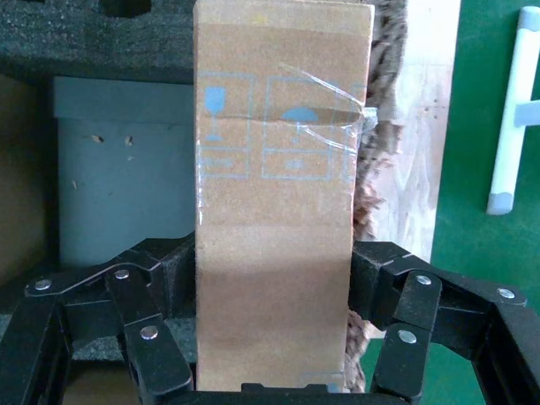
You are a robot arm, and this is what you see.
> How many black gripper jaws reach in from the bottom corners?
There are two black gripper jaws.
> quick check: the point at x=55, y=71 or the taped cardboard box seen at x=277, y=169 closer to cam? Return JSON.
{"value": "taped cardboard box seen at x=277, y=169"}
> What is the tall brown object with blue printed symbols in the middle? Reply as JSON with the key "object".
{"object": "cardboard box"}
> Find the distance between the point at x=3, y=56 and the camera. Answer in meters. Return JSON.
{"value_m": 0.301}
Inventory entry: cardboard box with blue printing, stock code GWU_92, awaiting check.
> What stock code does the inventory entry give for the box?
The stock code given is GWU_92.
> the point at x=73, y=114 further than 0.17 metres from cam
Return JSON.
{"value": true}
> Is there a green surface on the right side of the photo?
Yes, there is.
